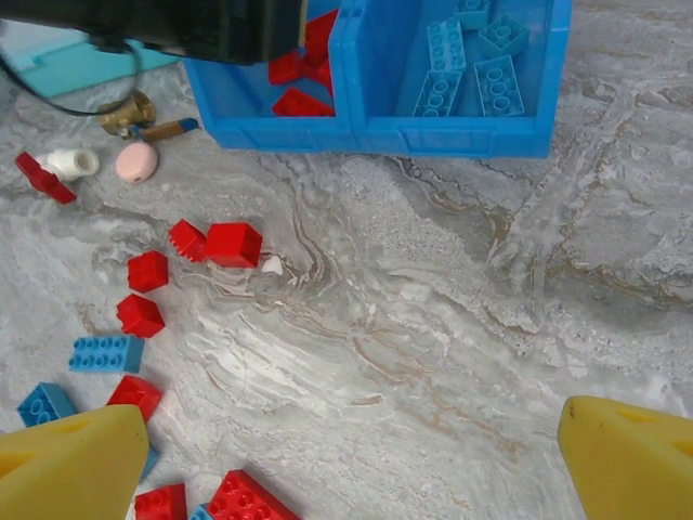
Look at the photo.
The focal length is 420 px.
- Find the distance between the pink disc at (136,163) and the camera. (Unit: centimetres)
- 47 centimetres
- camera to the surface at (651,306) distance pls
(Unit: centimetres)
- 29 centimetres
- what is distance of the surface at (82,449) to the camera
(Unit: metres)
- 0.07 metres
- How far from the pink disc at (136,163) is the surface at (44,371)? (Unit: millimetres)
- 237 millimetres
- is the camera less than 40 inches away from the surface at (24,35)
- yes
